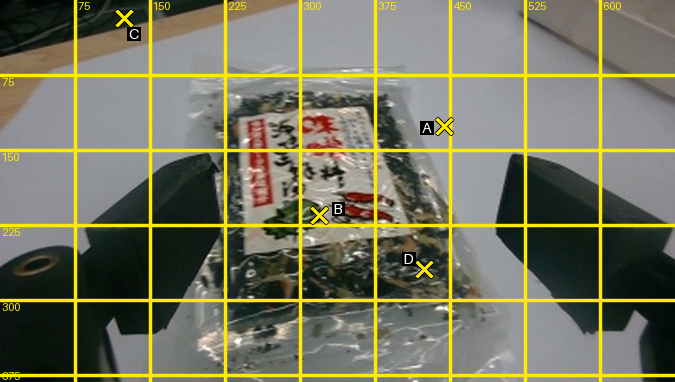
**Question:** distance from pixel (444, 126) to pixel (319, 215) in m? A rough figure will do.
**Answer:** 0.16 m

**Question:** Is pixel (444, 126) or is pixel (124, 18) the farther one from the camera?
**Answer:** pixel (124, 18)

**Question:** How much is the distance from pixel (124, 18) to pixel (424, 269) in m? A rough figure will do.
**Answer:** 1.85 m

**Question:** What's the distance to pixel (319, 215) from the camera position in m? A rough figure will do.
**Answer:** 0.21 m

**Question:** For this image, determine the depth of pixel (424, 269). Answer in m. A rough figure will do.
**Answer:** 0.20 m

